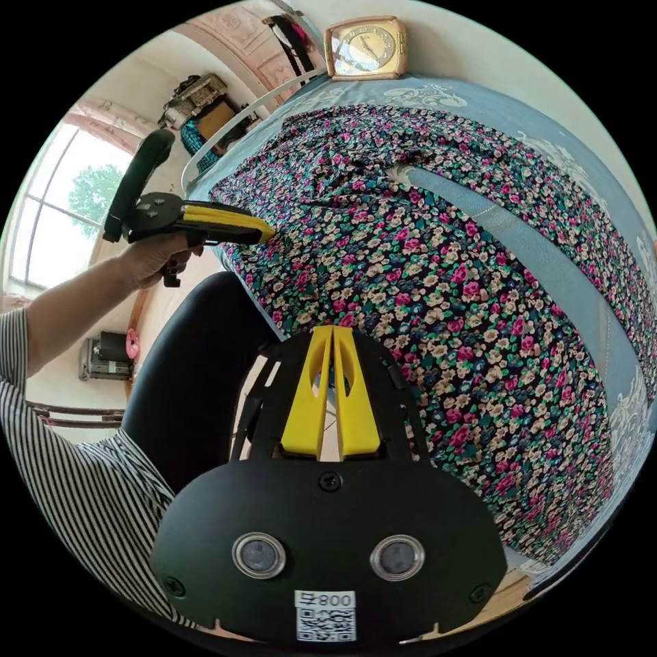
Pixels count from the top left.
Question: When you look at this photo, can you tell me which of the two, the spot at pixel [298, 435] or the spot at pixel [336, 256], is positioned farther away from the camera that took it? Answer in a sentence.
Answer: The spot at pixel [336, 256] is further.

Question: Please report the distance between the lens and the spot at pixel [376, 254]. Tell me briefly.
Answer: Close to 21.9cm.

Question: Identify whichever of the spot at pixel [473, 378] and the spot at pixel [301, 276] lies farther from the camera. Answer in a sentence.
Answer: The spot at pixel [301, 276] is further away.

